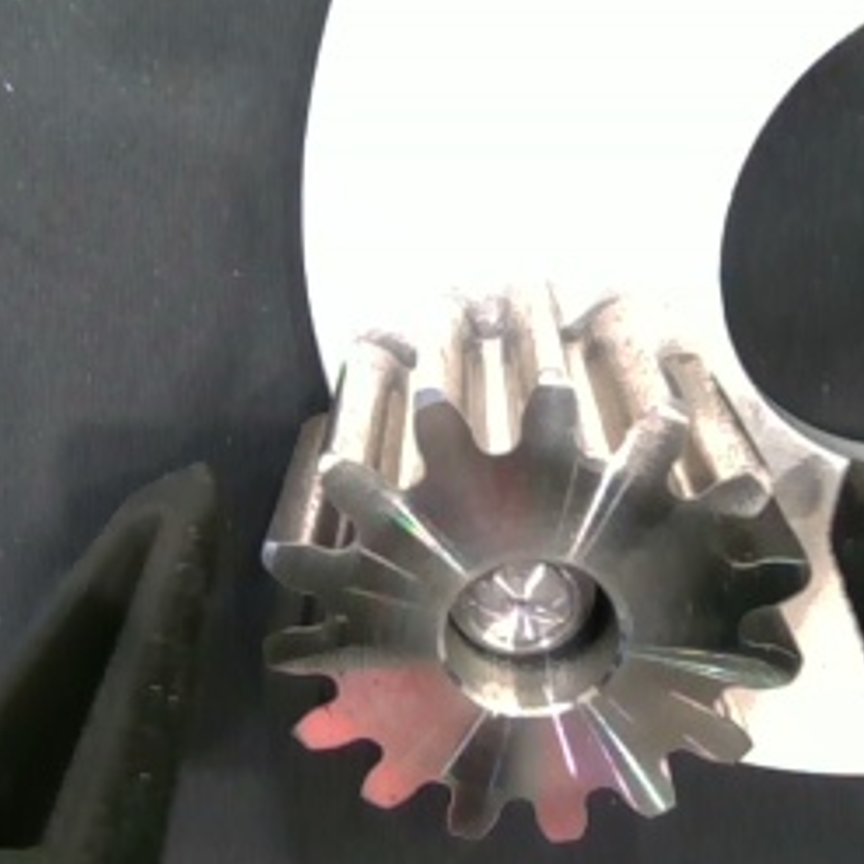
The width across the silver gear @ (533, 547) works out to 2 inches.
